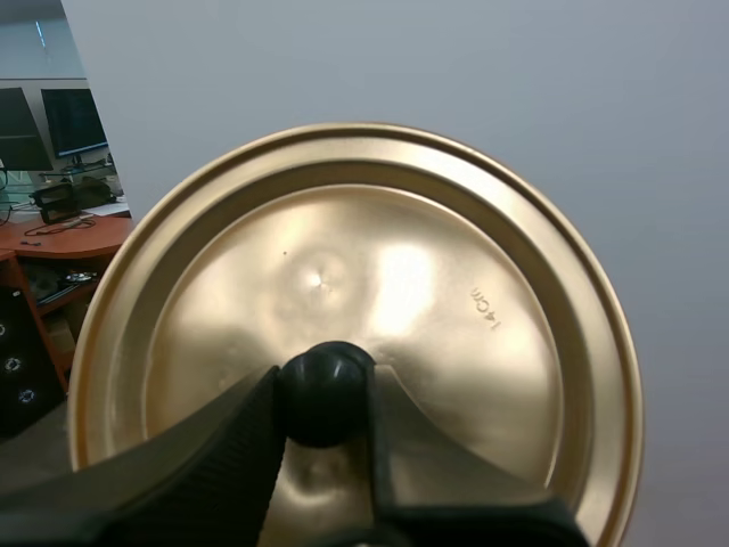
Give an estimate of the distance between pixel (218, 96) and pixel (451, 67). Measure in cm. 21.9 centimetres
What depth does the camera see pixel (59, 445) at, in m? 1.732 metres
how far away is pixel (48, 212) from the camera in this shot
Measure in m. 2.104 metres
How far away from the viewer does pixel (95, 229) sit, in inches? 77.7 inches
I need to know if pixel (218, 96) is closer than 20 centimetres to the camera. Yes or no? no
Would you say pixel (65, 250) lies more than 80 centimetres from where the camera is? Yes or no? yes
